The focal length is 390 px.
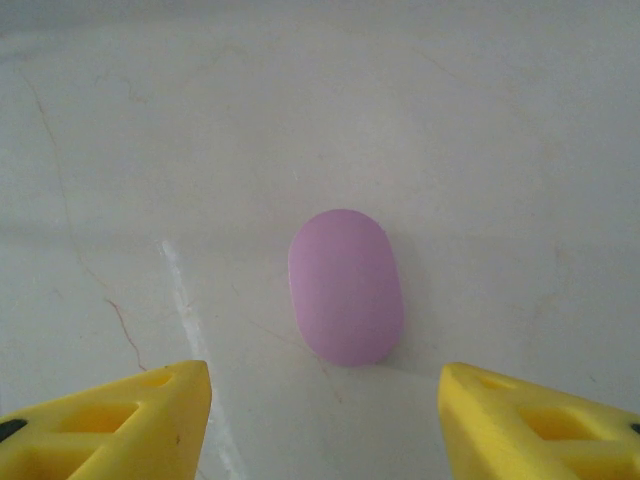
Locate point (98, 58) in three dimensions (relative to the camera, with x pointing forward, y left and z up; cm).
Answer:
(22.0, 12.4, 10.3)

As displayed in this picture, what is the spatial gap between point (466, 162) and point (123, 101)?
179mm

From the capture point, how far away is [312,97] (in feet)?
0.638

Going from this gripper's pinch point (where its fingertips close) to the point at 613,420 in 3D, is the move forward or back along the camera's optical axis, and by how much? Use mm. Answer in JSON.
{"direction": "back", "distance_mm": 30}

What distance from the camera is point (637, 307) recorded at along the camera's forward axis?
0.495ft

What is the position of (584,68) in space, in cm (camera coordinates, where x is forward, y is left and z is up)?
(17.9, -12.3, 7.9)

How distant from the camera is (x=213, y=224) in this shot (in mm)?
184

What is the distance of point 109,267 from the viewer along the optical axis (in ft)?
0.610

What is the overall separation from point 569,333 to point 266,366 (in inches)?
4.78

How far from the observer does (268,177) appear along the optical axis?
18.6 cm

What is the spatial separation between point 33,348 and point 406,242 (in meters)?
0.178

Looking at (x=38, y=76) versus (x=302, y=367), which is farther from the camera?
(x=38, y=76)

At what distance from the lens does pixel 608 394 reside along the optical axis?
14.5 centimetres

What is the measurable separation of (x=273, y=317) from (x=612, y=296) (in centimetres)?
13.7

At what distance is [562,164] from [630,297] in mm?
60

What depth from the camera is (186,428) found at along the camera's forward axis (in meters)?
0.079

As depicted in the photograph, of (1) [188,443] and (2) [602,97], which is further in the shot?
(2) [602,97]

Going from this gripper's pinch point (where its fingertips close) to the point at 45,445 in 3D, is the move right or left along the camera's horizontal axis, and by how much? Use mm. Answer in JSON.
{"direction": "left", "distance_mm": 42}

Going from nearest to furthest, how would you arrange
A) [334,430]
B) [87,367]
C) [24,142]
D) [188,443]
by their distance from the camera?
[188,443]
[334,430]
[87,367]
[24,142]

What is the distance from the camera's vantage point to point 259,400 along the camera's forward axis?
16.1cm

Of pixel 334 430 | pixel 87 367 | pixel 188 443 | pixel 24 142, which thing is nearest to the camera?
pixel 188 443

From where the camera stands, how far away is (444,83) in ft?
0.612

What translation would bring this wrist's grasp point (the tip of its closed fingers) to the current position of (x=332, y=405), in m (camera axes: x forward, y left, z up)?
(0.063, -0.004, -0.033)

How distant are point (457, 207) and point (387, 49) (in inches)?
3.50

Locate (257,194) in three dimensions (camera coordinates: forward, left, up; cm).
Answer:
(18.5, 2.8, 2.1)

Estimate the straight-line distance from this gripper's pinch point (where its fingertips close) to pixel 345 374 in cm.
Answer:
6.9
